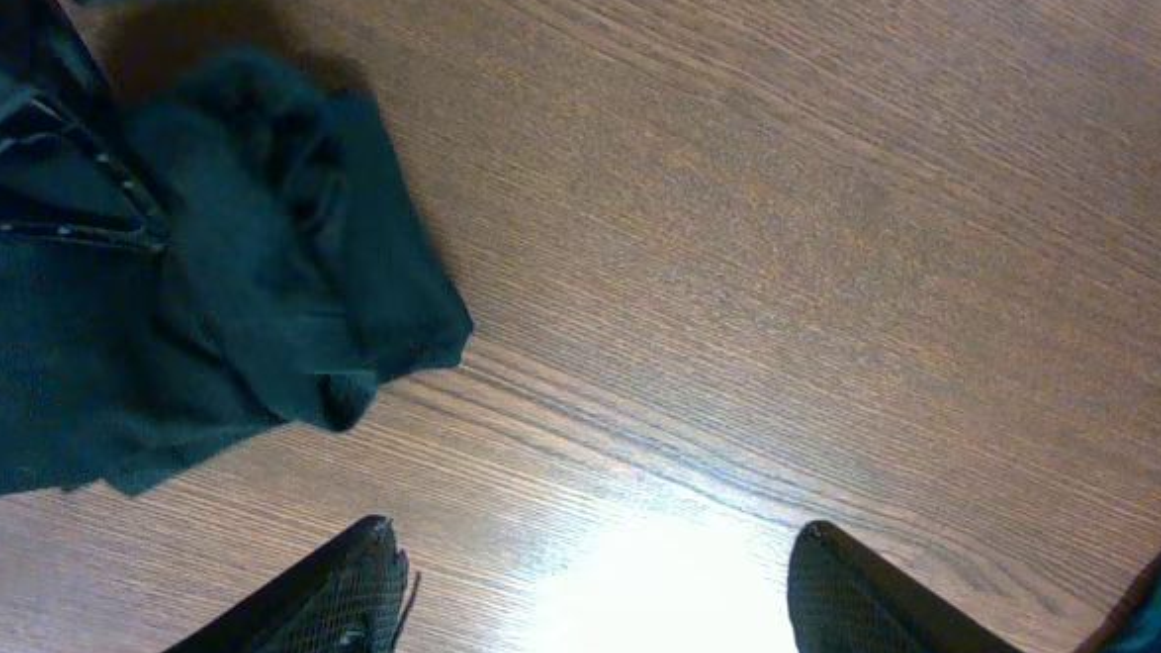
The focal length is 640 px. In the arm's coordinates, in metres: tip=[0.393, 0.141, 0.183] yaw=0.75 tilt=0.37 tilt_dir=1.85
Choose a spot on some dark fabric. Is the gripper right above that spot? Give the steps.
Dark fabric: pixel (149, 357)
Where the gripper would land: (520, 353)
Offset right in the image ≈ -0.140 m
Offset up in the image ≈ 0.006 m
Image right, in the arm's axes = (cos(yaw), sin(yaw)) = (cos(0.75), sin(0.75)) = (0.732, 0.682)
Image up, in the arm's axes = (-sin(yaw), cos(yaw)) = (-0.682, 0.732)
Move = offset right × image right + offset up × image up = -0.140 × (0.732, 0.682) + 0.006 × (-0.682, 0.732) = (-0.107, -0.091) m
Target = tip + move = (0.393, 0.141) + (-0.107, -0.091) = (0.286, 0.050) m
Length of the move = √((-0.107)² + (-0.091)²) = 0.140 m
Lined up (within 0.02 m)? 0.140 ≥ 0.02, so no
